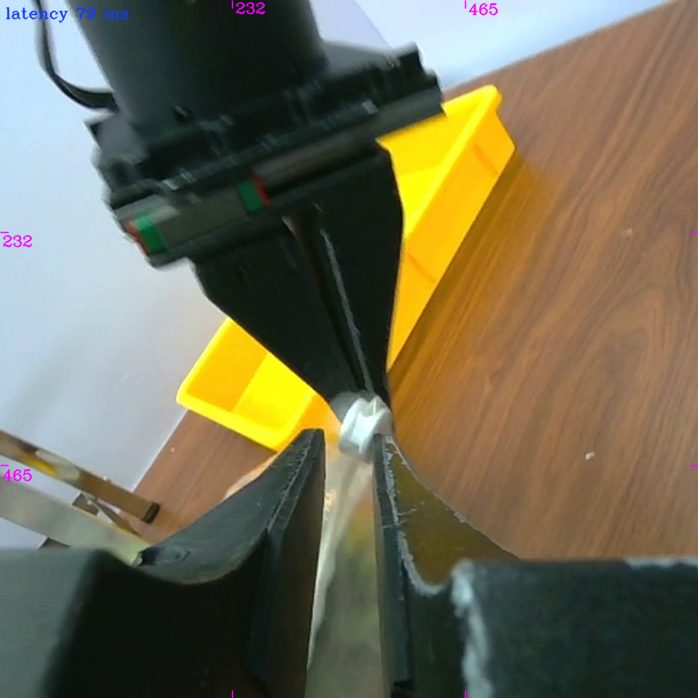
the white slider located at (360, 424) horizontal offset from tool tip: 0.3 cm to the right
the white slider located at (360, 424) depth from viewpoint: 15.7 cm
